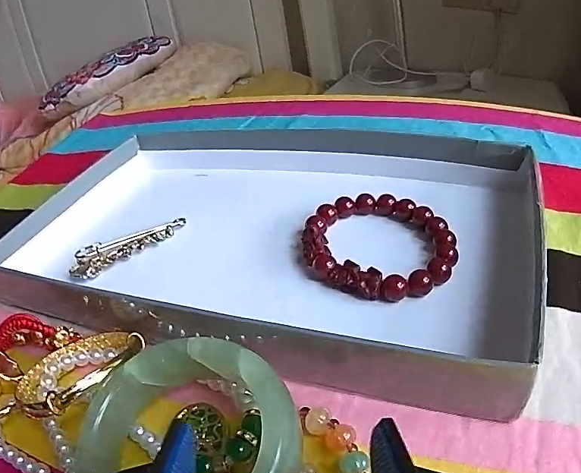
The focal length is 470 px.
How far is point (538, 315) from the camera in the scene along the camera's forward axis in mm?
142

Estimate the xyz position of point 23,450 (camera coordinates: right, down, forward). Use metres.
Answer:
(-0.114, 0.086, 0.159)

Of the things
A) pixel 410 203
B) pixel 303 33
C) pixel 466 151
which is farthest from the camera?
pixel 303 33

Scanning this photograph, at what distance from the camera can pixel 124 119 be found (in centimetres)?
52.4

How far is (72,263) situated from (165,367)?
0.148 metres

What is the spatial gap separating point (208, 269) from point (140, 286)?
0.037 meters

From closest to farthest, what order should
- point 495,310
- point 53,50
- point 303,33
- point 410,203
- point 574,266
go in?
point 495,310 < point 574,266 < point 410,203 < point 303,33 < point 53,50

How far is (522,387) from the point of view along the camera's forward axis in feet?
0.416

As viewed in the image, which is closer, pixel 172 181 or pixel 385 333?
pixel 385 333

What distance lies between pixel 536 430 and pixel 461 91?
0.862 m

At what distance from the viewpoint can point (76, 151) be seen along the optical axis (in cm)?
47.0

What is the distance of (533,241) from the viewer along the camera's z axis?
0.191 meters

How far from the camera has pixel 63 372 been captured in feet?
0.600

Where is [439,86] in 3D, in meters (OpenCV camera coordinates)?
(0.304, -0.318, 0.906)

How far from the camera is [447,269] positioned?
196 millimetres

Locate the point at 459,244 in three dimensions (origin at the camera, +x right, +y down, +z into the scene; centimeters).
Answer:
(8.4, 0.2, 22.4)

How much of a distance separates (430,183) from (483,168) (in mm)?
34

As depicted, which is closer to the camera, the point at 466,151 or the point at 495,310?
the point at 495,310

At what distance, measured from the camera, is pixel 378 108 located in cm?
40.8

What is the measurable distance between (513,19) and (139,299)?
1056 millimetres

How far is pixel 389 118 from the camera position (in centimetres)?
38.7

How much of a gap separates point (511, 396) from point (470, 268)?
86 mm
